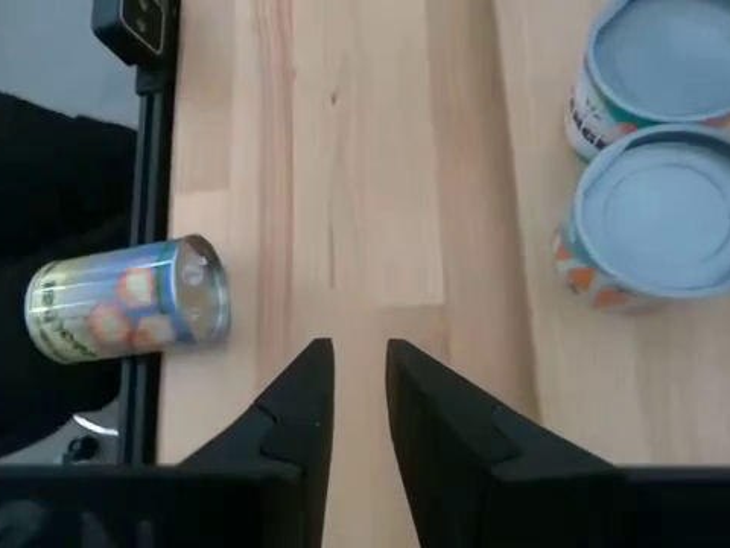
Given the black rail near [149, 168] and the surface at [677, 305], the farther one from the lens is the black rail near [149, 168].
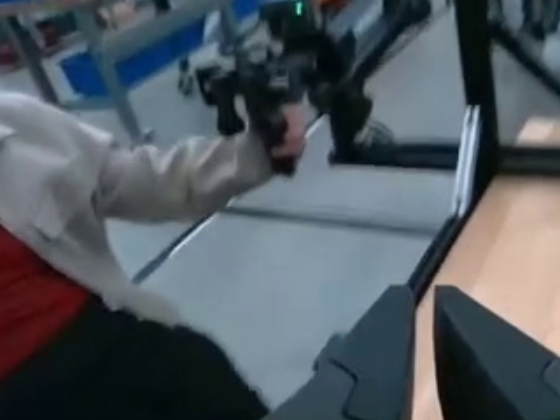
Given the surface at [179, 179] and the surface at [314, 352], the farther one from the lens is the surface at [314, 352].
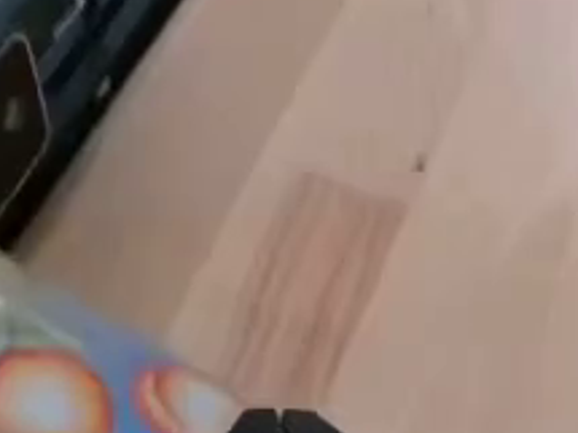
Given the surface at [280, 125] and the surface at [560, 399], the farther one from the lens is the surface at [280, 125].
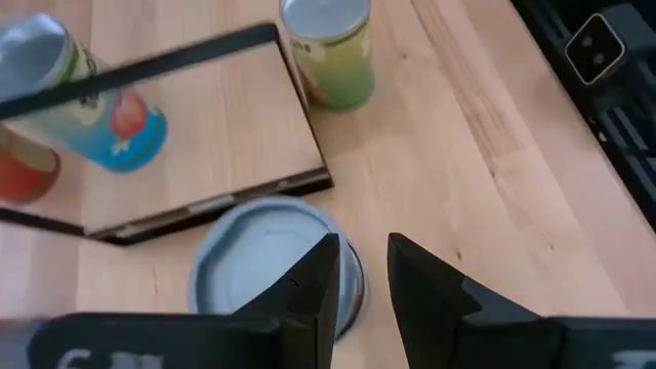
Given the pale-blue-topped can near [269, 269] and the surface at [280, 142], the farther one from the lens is the surface at [280, 142].
